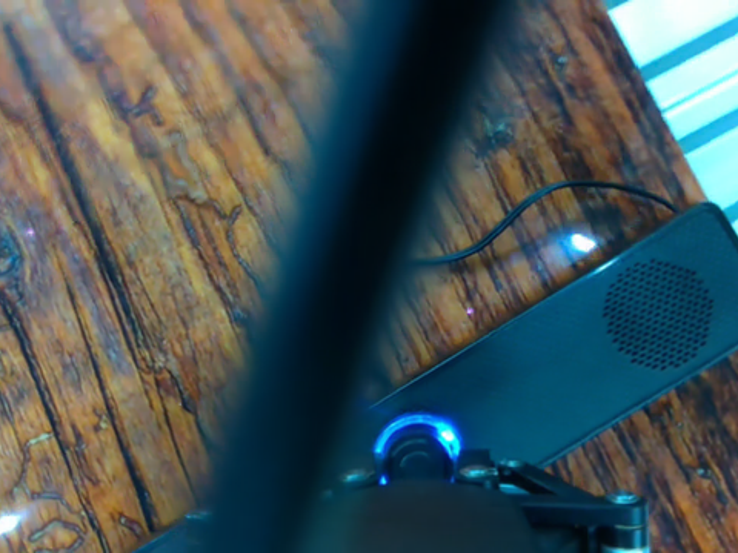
Is it point 177,263 or point 509,357 that's closer to the camera? -> Point 509,357, it seems.
Tell me if point 668,165 is beyond 150 millimetres from the camera. Write 1 for yes and 0 for no. -> 1
how far away is point 168,91 from the camera in this shot -> Looks like 347 millimetres.
Is it more than 400 millimetres from the camera to point 125,163? Write 1 for yes and 0 for no. -> 0
